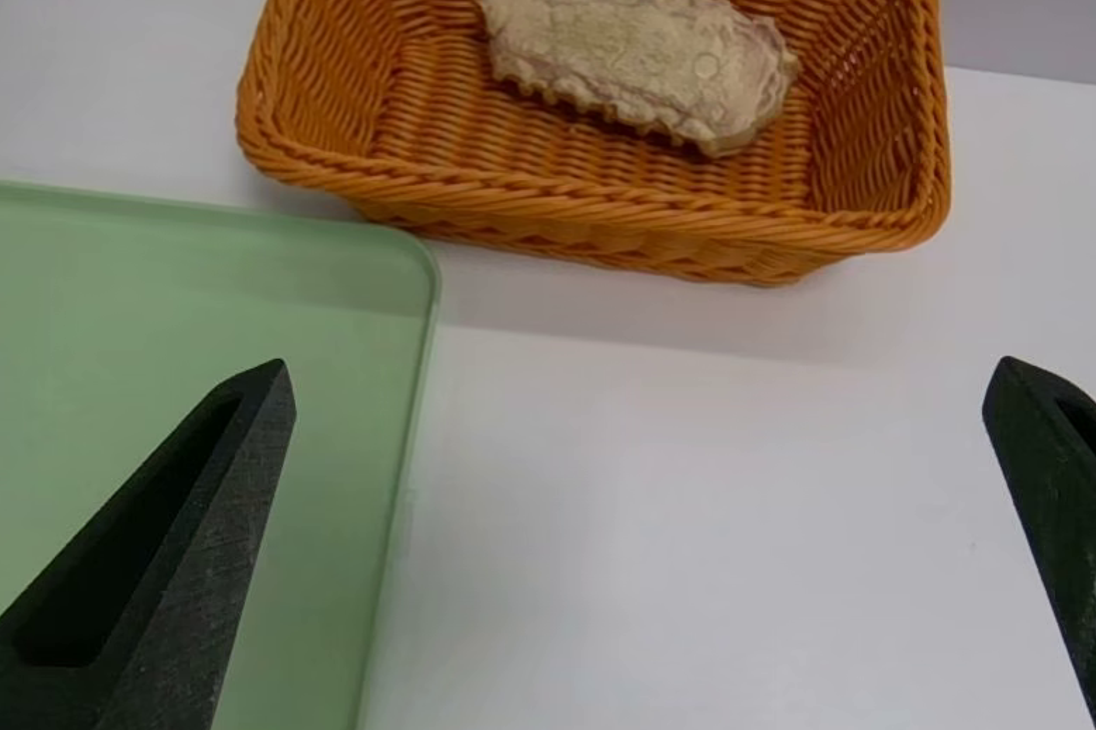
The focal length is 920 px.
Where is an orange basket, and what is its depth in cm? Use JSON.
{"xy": [377, 117], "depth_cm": 46.9}
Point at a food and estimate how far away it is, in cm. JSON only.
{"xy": [640, 51], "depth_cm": 43.6}
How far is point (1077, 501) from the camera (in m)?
0.10
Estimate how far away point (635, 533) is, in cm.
39.4
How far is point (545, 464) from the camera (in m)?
0.41
